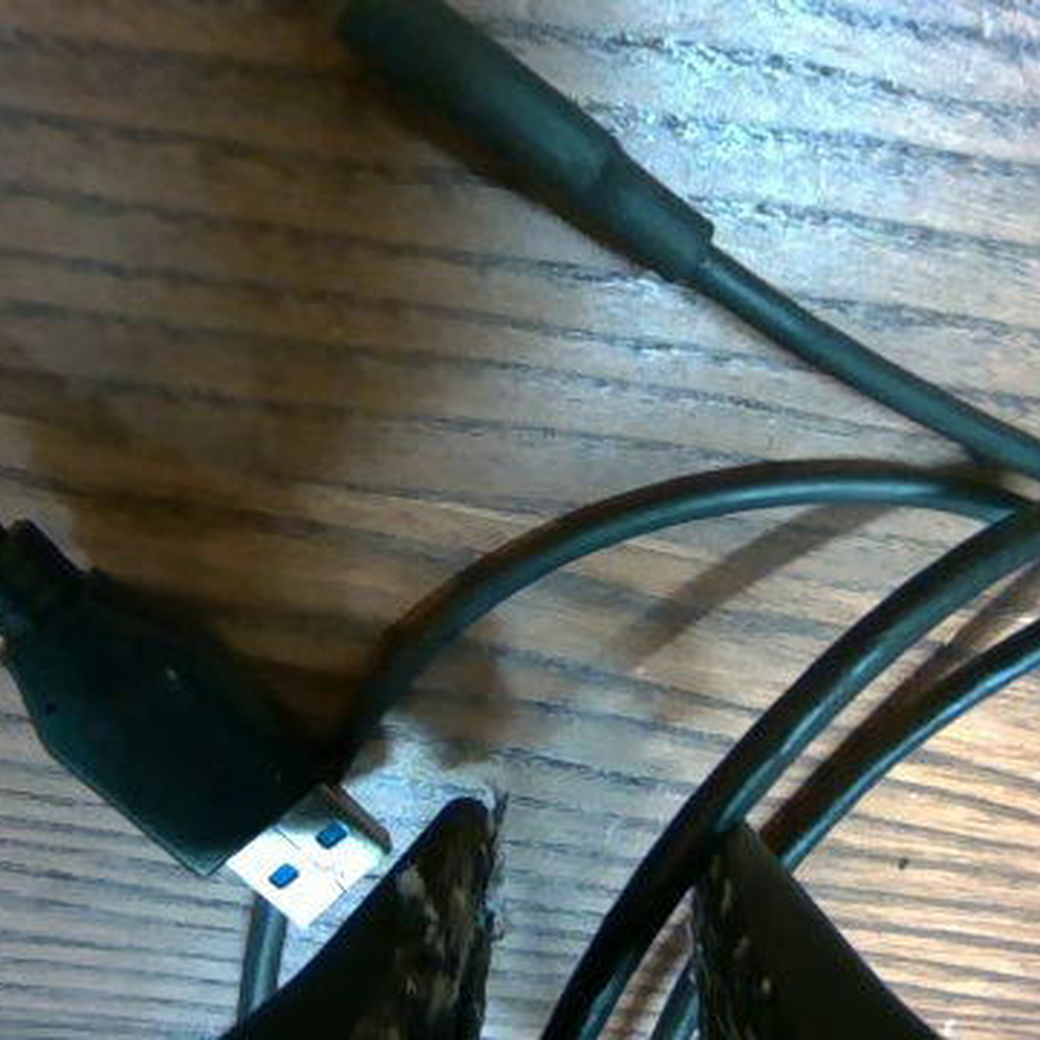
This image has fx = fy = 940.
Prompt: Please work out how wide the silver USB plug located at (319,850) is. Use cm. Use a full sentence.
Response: To fit around the silver USB plug located at (319,850), the fingers should spread 1.3 cm.

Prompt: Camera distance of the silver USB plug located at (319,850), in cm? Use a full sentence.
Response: The silver USB plug located at (319,850) sits 9.4 cm from the camera.

